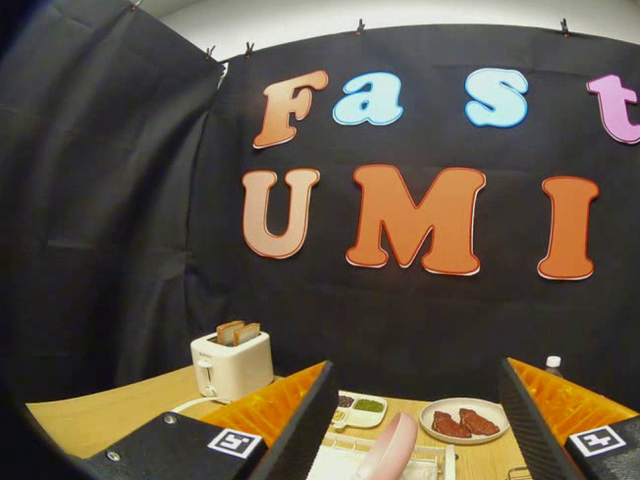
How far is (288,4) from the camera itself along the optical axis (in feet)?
4.792

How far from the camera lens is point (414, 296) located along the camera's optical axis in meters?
0.713

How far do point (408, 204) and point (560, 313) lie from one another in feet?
1.558

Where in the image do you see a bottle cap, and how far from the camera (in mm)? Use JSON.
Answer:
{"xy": [553, 363], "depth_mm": 434}

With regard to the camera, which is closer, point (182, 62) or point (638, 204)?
point (638, 204)

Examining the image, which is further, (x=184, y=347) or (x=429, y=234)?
(x=184, y=347)

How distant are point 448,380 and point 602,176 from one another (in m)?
0.705

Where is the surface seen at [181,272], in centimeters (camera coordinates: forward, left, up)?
(102.3, 48.3, -12.3)

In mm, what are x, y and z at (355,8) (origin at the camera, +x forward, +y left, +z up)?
(1239, -59, 1350)

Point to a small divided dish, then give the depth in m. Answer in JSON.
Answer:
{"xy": [360, 409], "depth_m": 0.580}

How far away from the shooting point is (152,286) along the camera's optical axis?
0.949 metres

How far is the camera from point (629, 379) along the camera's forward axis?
443 mm

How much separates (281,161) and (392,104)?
0.372m

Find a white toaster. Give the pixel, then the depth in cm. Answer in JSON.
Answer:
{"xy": [231, 362], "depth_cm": 57.2}

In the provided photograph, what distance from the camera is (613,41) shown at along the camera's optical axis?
53.4cm

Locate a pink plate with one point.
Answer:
(380, 475)

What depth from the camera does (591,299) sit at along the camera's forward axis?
0.531 meters

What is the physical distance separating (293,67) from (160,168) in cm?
61.2

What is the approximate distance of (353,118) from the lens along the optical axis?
0.856m

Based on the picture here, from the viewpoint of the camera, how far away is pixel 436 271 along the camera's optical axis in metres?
0.694

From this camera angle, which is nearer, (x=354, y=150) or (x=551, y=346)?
(x=551, y=346)
